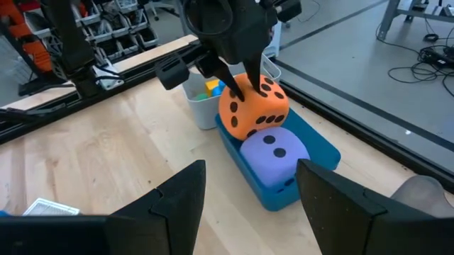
Prompt: Distance from the end of the fingers to the teal tray @ (316,144), please. Tell me briefly.
Response: About 256 millimetres straight-line.

Prompt: Distance from the end of the fingers to the purple die @ (273,153), please. Tell me briefly.
Response: About 206 millimetres straight-line.

Prompt: Distance from the end of the fingers to the orange die @ (253,106), please. Tell me briefly.
Response: About 205 millimetres straight-line.

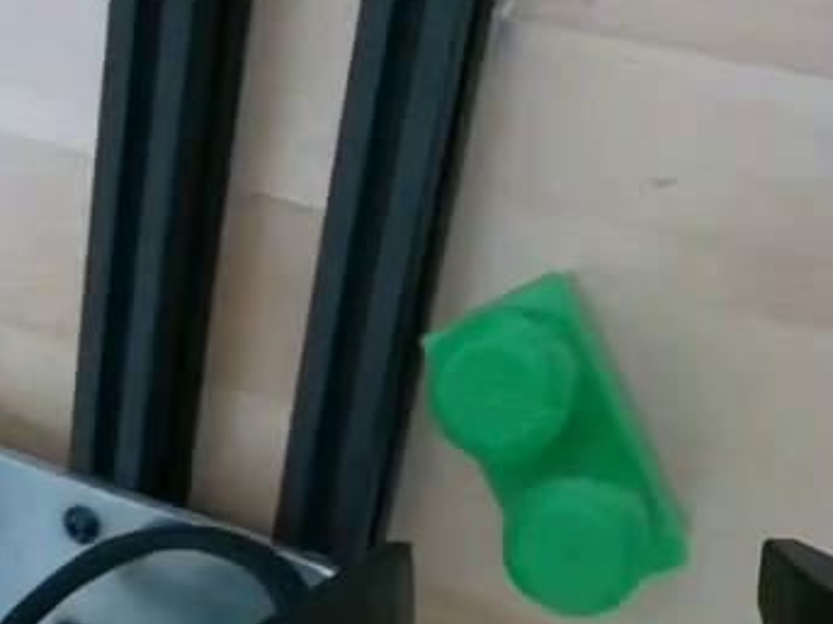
Prompt: Distance from the end of the fingers to the small green brick @ (552,479), please. Tell me briefly.
Response: About 40 millimetres straight-line.

